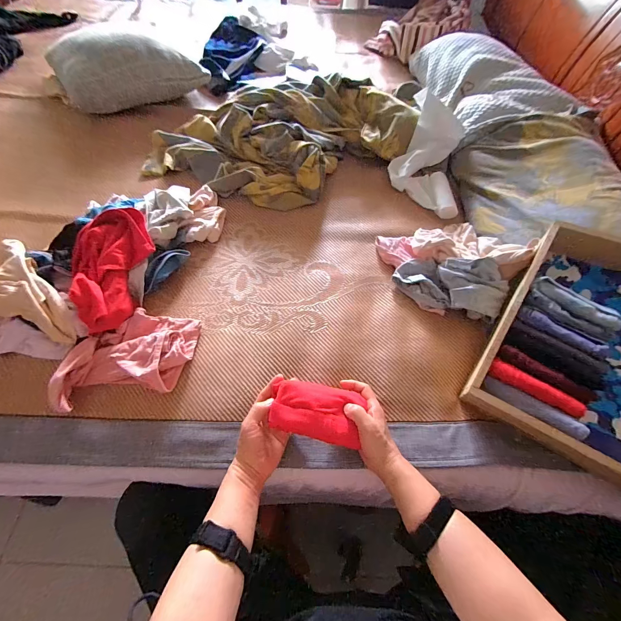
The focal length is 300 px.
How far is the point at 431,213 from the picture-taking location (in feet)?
2.44

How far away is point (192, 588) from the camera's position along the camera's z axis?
312 millimetres

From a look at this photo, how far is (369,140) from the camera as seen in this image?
0.79m

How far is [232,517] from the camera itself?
377 mm

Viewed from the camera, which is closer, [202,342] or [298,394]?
[298,394]

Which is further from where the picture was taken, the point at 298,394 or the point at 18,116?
the point at 18,116

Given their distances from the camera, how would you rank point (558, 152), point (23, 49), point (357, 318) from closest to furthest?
point (357, 318) < point (558, 152) < point (23, 49)

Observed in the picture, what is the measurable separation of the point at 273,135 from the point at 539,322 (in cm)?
69.2

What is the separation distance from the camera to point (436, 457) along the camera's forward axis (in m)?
0.48

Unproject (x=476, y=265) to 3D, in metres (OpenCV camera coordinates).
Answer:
(0.319, -0.086, 0.576)

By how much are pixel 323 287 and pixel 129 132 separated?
767 millimetres

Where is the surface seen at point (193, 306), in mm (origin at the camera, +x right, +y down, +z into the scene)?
(-232, -8, 596)

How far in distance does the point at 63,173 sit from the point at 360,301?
844 millimetres

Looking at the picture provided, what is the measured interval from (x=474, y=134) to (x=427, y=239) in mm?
404

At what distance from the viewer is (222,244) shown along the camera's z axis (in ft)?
2.25

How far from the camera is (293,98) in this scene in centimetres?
79.1

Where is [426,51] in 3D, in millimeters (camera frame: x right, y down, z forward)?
(404, -898, 1041)

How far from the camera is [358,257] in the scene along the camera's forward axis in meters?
0.68

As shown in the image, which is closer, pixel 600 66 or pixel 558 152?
pixel 558 152

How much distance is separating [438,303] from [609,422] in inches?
12.43

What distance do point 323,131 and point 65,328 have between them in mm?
749

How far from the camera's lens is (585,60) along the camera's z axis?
0.89m

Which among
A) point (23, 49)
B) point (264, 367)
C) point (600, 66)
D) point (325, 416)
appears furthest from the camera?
point (23, 49)
